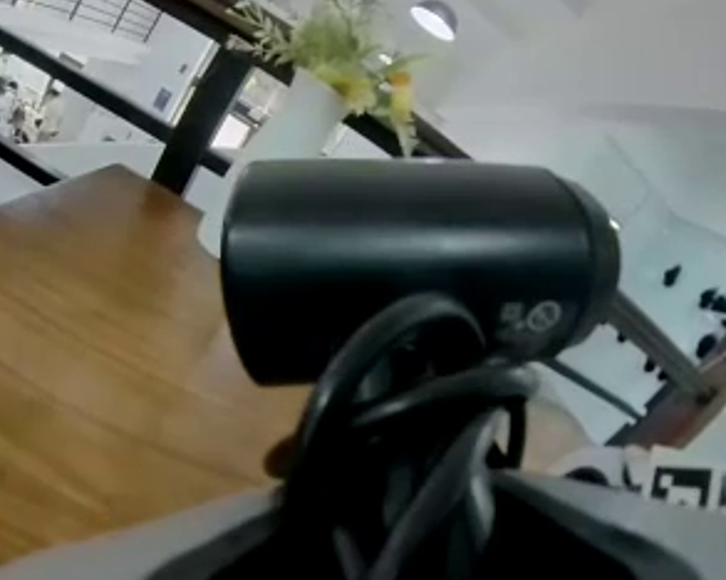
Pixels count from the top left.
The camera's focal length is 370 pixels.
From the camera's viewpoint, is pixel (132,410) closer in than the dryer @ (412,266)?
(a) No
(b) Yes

a

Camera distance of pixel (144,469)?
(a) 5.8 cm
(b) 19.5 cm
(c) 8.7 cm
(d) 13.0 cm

b

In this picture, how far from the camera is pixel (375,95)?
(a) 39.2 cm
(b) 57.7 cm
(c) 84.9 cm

a

